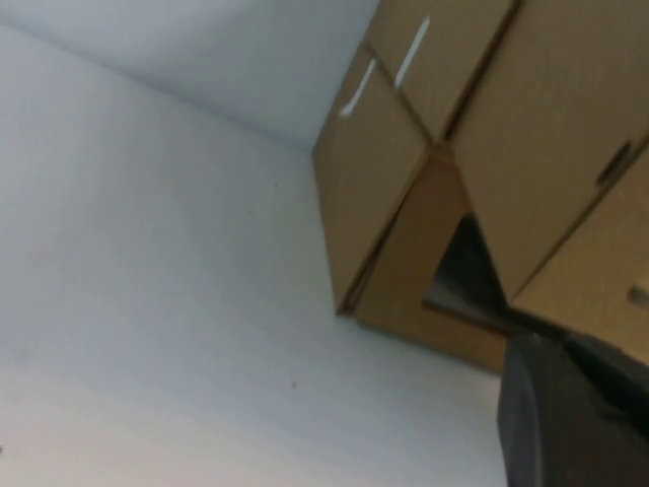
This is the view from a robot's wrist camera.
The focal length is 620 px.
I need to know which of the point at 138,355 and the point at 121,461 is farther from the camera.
the point at 138,355

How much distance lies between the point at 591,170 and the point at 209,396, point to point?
roughly 225 millimeters

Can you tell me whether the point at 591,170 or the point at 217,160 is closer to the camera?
the point at 591,170

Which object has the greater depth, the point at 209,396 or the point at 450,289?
the point at 450,289

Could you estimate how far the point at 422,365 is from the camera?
roughly 465 millimeters

